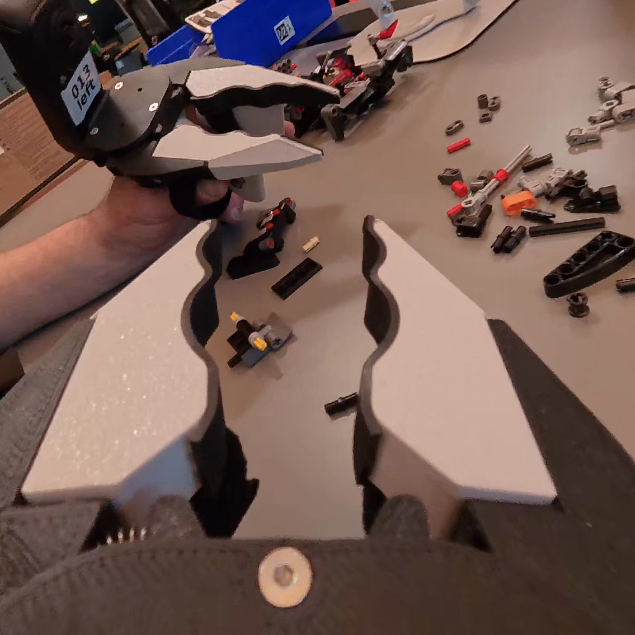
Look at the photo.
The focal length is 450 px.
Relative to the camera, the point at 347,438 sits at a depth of 19.9 centimeters.
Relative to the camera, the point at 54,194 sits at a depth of 73.9 centimeters.
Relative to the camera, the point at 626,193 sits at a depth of 22.2 centimeters.
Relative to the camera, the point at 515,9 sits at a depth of 42.9 centimeters.
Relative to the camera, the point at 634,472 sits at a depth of 7.1 centimeters.
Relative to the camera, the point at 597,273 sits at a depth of 19.3 centimeters.
